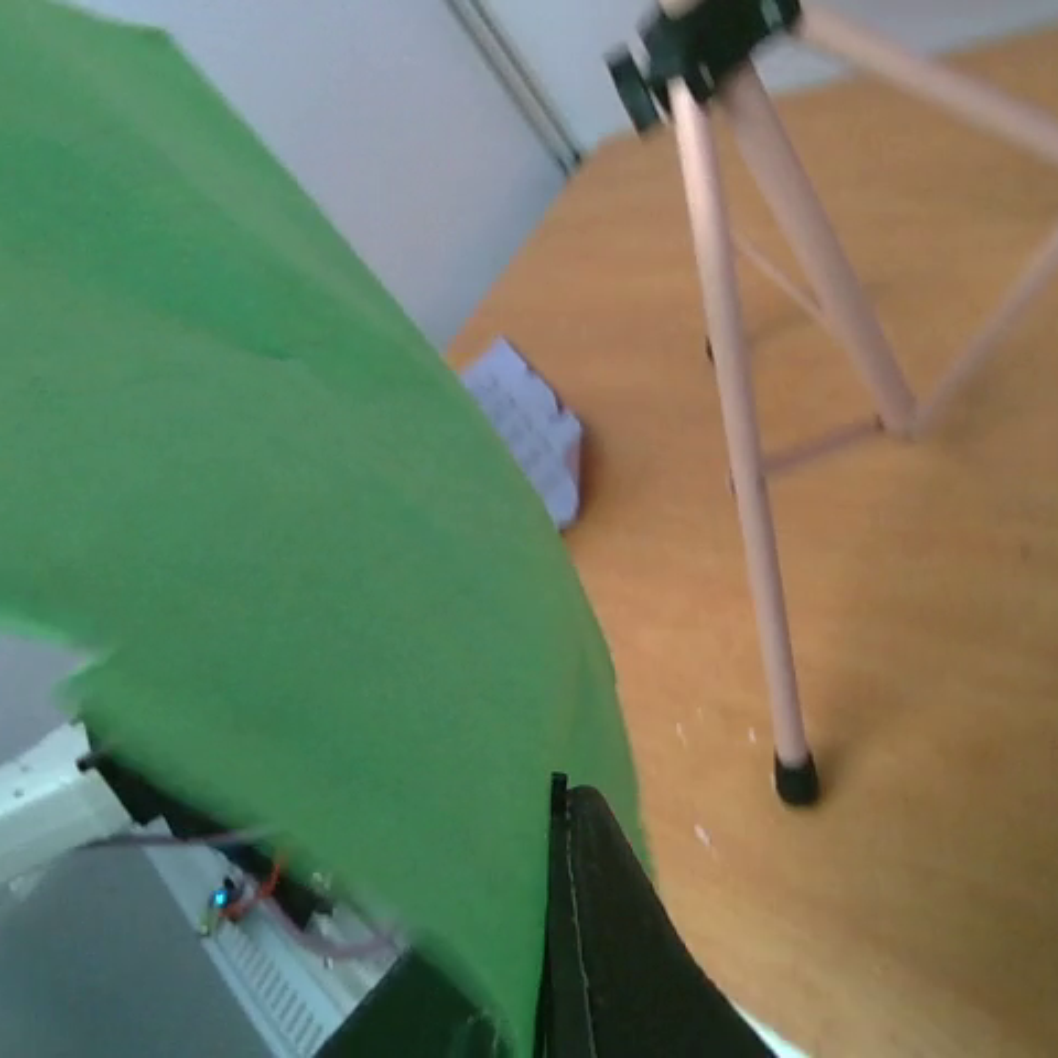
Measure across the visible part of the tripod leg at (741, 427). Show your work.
Actual size ≈ 30.2 cm
Opposite edges: (689, 91), (800, 803)
Apparent size = √((800 − 689)² + (803 − 91)²) = 721 px
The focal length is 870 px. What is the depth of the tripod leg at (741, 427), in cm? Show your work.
Depth = focal length × actual size ÷ apparent size = 870 × 30.2 ÷ 721 = 36.4 cm
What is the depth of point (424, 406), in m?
0.120
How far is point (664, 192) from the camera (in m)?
0.830
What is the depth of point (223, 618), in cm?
7.2
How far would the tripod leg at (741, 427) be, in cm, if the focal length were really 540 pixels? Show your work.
Depth = focal length × actual size ÷ apparent size = 540 × 30.2 ÷ 721 = 22.6 cm
